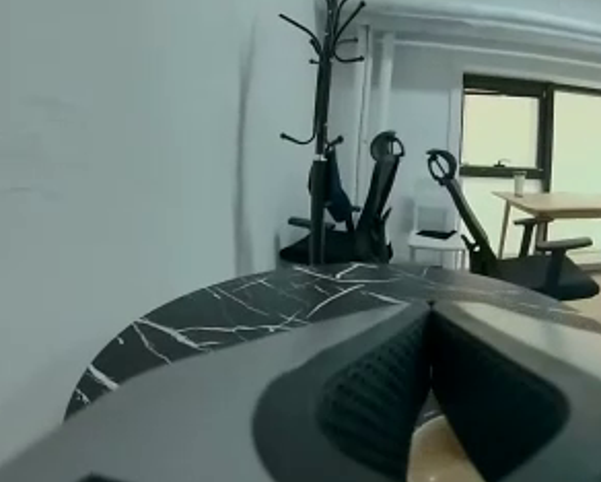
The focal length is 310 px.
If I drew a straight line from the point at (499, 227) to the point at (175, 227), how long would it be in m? 2.45 metres
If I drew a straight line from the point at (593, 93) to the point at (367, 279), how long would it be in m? 3.00 metres
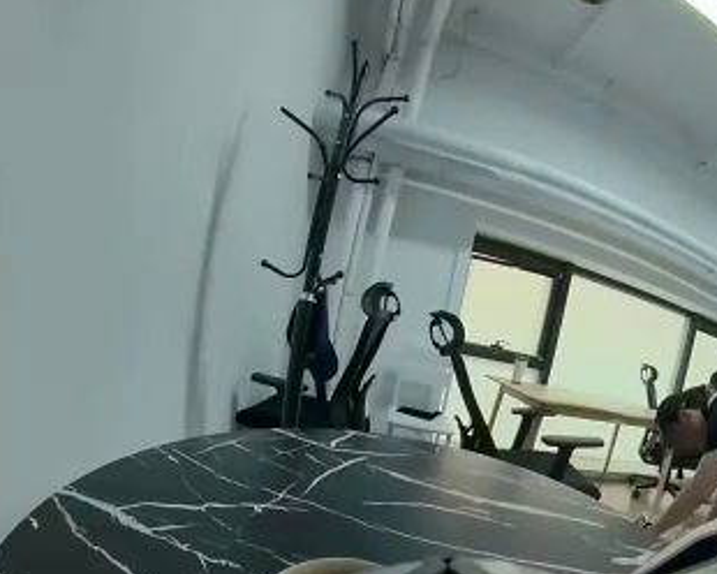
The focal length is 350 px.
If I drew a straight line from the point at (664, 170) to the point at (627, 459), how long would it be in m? 2.61 metres
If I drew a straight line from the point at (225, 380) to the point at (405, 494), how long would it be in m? 1.11 metres
